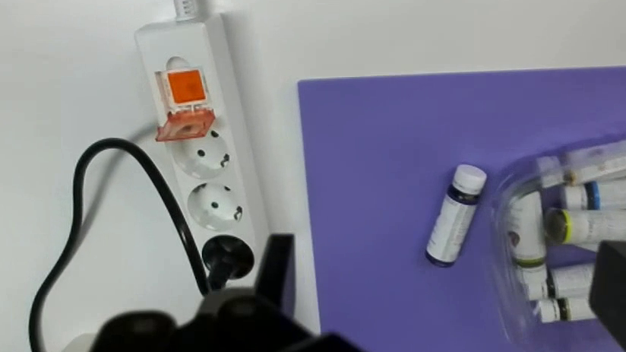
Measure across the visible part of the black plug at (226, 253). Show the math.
Real span ≈ 3.5 cm
Edge pixels: (222, 235), (233, 279)
Apparent span = sqrt((233 - 222)^2 + (279 - 235)^2) = 45 px
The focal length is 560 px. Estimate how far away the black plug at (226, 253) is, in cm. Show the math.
Depth = focal length * real span / apparent span = 560 * 3.5 / 45 = 43.6 cm
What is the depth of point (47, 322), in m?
0.521
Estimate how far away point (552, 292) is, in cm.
43.8
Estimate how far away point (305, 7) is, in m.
0.382
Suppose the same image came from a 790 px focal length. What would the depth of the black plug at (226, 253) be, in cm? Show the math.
Depth = focal length * real span / apparent span = 790 * 3.5 / 45 = 61.4 cm
